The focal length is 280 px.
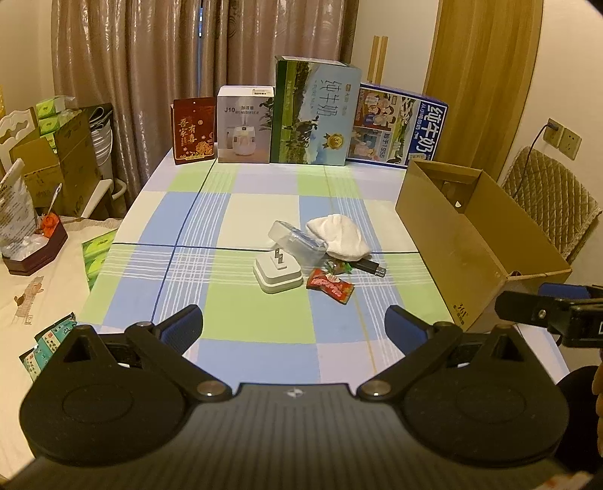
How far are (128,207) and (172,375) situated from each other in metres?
1.871

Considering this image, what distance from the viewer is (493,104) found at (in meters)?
0.747

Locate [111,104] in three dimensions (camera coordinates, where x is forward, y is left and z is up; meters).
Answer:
(1.219, 1.044, 0.768)

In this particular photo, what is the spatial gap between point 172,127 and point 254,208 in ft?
0.997

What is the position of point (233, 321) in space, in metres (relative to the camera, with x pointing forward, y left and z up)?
(0.359, 0.082, -0.110)

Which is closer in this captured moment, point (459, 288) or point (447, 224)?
point (459, 288)

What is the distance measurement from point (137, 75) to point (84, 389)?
66.51 inches

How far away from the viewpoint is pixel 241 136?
654 millimetres

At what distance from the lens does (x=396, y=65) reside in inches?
33.84

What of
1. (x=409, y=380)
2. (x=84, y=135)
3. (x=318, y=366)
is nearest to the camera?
(x=409, y=380)

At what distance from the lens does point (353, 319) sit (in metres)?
0.380

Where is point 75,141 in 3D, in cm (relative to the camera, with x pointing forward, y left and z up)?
(89.6, 95.2, 42.4)

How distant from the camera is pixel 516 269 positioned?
447mm

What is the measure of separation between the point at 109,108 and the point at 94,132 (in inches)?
8.33

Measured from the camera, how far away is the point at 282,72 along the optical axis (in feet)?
1.828

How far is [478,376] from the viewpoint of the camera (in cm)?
5.5

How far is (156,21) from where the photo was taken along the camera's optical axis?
1.027 m

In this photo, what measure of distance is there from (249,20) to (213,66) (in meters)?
0.319

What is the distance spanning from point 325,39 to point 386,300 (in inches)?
57.36

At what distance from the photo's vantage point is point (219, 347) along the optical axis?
0.325m

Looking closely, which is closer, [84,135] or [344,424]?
[344,424]

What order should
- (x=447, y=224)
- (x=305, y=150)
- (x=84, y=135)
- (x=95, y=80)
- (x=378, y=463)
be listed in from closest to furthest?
(x=378, y=463) < (x=447, y=224) < (x=305, y=150) < (x=84, y=135) < (x=95, y=80)

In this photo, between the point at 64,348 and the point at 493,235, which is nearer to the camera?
the point at 64,348
